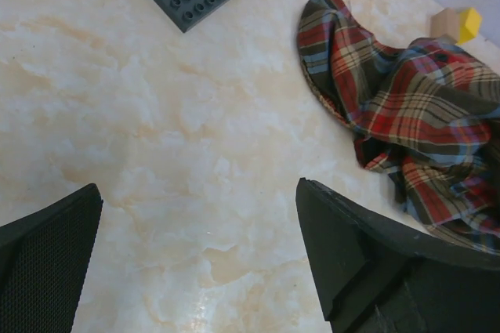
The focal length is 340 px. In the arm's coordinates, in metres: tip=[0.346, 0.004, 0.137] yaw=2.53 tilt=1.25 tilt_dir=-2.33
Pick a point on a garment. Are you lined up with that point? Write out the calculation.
Garment: at (435, 115)
Where the gripper would land if lowered straight down: (136, 221)
Offset right in the picture ≈ 0.228 m
Offset up in the picture ≈ 0.089 m
Picture right, in the arm's axes = (cos(yaw), sin(yaw)) = (cos(2.53), sin(2.53)) = (-0.819, 0.574)
Picture up, in the arm's axes = (-sin(yaw), cos(yaw)) = (-0.574, -0.819)
Move = offset right · picture right + offset up · picture up = 0.228 · (-0.819, 0.574) + 0.089 · (-0.574, -0.819) = (-0.238, 0.058) m
Goal = tip + move = (0.346, 0.004) + (-0.238, 0.058) = (0.108, 0.062) m
Distance to move = √((-0.238)² + 0.058²) = 0.245 m
Lined up (within 0.02 m)? 0.245 ≥ 0.02, so no
